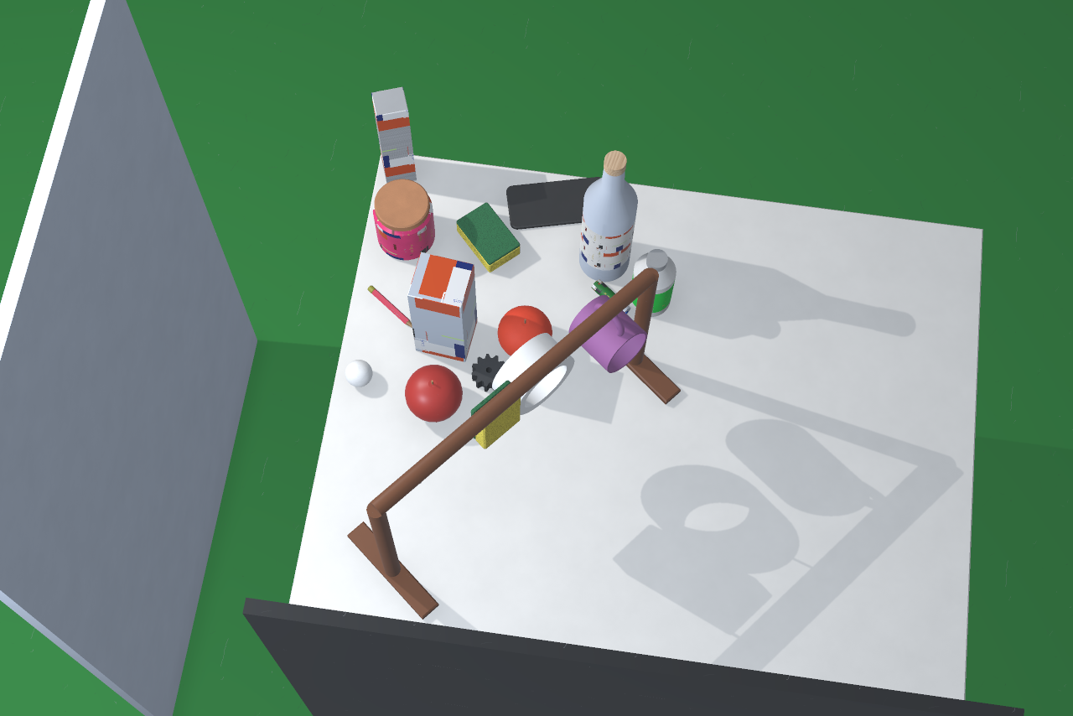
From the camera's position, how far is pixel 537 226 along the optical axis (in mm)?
2419

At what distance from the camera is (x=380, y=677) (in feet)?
7.265

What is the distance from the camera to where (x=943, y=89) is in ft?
11.699

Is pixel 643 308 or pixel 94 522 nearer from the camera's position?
pixel 643 308

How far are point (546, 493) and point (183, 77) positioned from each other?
1730 mm

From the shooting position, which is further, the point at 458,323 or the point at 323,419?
the point at 323,419

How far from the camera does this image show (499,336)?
2303 mm

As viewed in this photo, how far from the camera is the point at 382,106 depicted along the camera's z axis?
2.262 metres

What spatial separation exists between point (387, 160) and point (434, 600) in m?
0.661

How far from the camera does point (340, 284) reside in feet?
11.044

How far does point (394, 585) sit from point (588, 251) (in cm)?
55.7

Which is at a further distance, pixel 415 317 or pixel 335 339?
pixel 335 339

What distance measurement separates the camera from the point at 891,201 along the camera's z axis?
3.456 metres

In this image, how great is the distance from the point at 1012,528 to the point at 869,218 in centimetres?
102.6

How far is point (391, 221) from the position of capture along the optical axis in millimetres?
2303

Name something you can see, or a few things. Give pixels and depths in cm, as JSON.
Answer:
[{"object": "jar", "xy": [404, 219], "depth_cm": 230.5}, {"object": "box", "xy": [394, 134], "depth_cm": 231.2}]

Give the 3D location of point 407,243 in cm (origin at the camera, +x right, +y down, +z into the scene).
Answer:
(-18.9, -16.8, 234.2)

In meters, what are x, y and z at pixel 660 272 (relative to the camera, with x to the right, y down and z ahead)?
(0.177, -0.121, 2.265)
